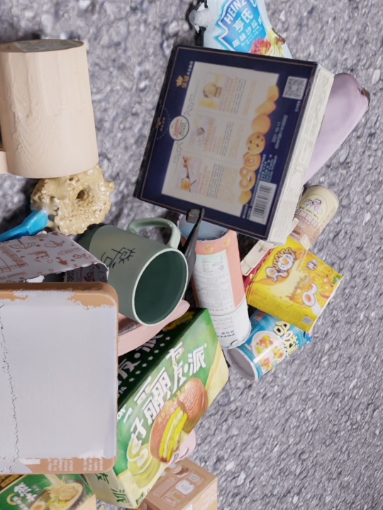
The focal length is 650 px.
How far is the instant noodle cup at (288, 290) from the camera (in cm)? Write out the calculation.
Opposite edges: (250, 272), (320, 315)
Physical size across the line of sight ≈ 11.7 cm
Size in pixels = √((320 - 250)² + (315 - 272)²) = 82 px
Distance from the camera = focal length · physical size / size in pixels = 650 · 11.7 / 82 = 92.7 cm
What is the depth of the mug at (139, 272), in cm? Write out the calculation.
Opposite edges: (77, 242), (179, 242)
Physical size across the line of sight ≈ 10.8 cm
Size in pixels = 179 - 77 = 102 px
Distance from the camera = focal length · physical size / size in pixels = 650 · 10.8 / 102 = 68.8 cm
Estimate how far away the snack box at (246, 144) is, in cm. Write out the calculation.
Opposite edges: (259, 55), (212, 224)
Physical size across the line of sight ≈ 18.7 cm
Size in pixels = √((259 - 212)² + (224 - 55)²) = 175 px
Distance from the camera = focal length · physical size / size in pixels = 650 · 18.7 / 175 = 69.5 cm
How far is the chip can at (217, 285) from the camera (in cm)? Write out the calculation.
Opposite edges: (205, 221), (226, 349)
Physical size across the line of sight ≈ 16.7 cm
Size in pixels = √((226 - 205)² + (349 - 221)²) = 130 px
Distance from the camera = focal length · physical size / size in pixels = 650 · 16.7 / 130 = 83.5 cm
